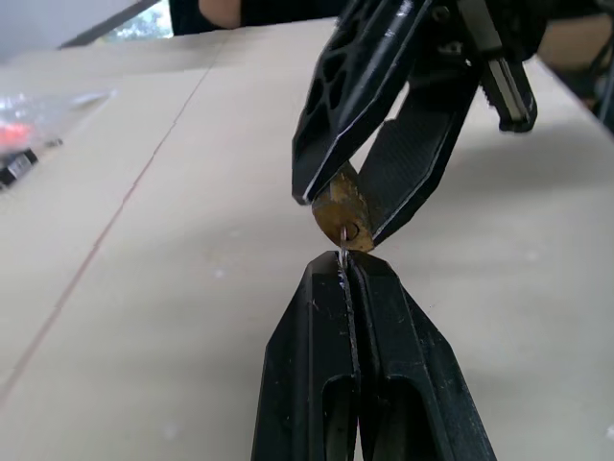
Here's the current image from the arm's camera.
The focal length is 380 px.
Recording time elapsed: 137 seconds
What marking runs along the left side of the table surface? A thin reddish line runs along the left side of the table.
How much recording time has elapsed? The elapsed recording time is 137 seconds.
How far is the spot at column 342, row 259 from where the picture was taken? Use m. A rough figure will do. 0.09 m
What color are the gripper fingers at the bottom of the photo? The gripper fingers at the bottom are black.
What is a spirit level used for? A spirit level is used to check whether a surface is perfectly horizontal or vertical.
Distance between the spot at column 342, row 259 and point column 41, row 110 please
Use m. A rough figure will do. 0.50 m
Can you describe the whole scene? Two dark grippers meet above a pale tabletop, and the upper one holds a small brass-colored object. The lower gripper's fingers are closed, with a thin metal piece at their tips. A clear plastic bag and a small dark item lie blurred at the left edge.
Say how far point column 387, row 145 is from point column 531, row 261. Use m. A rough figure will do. 0.13 m
